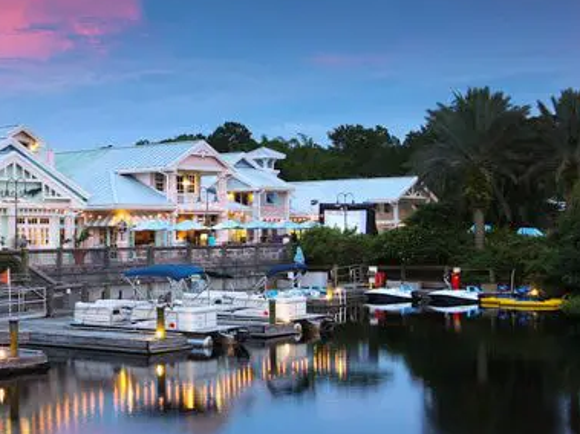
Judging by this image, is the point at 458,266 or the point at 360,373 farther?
the point at 458,266

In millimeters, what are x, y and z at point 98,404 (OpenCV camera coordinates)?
(-4348, 4272, 25963)

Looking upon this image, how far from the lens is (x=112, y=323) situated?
38551mm

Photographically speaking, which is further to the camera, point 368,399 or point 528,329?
point 528,329

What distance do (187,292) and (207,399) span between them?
789 inches

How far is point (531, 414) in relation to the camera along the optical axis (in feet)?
84.0

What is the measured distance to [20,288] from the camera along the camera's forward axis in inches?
1632

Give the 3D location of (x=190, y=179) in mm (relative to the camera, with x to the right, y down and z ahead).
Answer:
(-6406, -2416, 73972)

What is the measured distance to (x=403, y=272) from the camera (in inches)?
2493

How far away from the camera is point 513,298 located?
55988 mm

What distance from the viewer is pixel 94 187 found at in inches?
2761

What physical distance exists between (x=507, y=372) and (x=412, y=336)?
1003 centimetres

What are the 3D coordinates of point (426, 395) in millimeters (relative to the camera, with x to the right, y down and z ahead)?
(3304, 4355, 28581)

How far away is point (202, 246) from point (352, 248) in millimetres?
10747

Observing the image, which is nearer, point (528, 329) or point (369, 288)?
point (528, 329)

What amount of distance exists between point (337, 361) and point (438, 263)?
1177 inches

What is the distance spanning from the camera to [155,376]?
30445mm

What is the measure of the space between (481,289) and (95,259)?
66.4 feet

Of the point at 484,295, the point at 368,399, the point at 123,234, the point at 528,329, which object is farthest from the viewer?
the point at 123,234

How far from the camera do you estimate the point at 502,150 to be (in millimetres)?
71063

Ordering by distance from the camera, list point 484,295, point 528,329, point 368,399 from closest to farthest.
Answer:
point 368,399, point 528,329, point 484,295

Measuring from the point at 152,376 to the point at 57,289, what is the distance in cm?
1409

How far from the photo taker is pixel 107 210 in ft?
219
